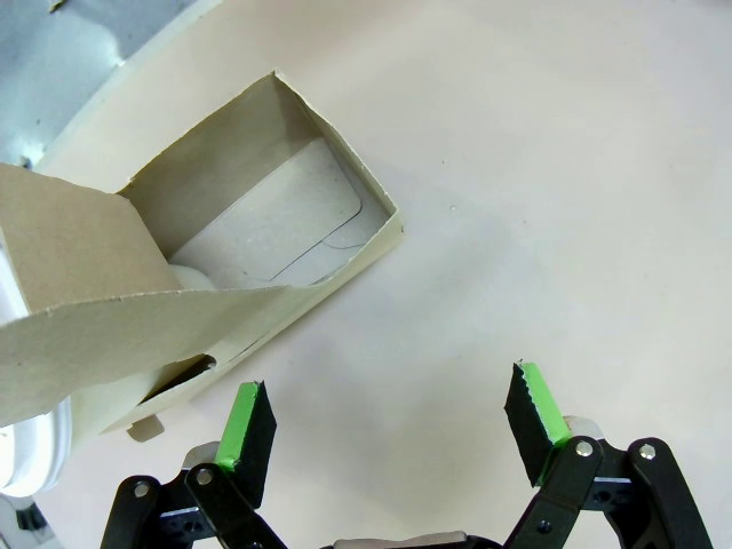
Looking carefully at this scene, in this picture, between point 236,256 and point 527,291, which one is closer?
point 527,291

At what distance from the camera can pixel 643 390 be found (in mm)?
215

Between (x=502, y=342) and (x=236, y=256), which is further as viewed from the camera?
(x=236, y=256)

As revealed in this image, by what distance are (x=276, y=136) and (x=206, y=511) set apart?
19.3 centimetres

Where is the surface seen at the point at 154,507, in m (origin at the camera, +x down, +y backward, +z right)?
(0.053, -0.078, -0.049)

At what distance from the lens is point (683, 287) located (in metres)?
0.214

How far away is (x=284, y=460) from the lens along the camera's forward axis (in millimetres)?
247

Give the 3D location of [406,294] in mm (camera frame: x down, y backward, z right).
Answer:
(8, -242, 24)

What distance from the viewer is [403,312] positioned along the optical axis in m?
0.241

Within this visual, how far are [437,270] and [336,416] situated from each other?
0.352 feet

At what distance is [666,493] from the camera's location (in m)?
0.066

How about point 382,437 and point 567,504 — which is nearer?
point 567,504

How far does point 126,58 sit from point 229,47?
0.372ft

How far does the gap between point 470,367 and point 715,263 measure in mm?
189

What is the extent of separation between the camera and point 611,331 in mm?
222

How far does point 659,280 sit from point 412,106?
0.195 metres

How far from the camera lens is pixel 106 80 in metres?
0.292

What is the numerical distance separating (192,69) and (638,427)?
16.09 inches

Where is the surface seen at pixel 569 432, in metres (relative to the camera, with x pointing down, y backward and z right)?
(0.040, -0.094, 0.053)

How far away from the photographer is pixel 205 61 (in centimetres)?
27.4

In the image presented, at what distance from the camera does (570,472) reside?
77 millimetres
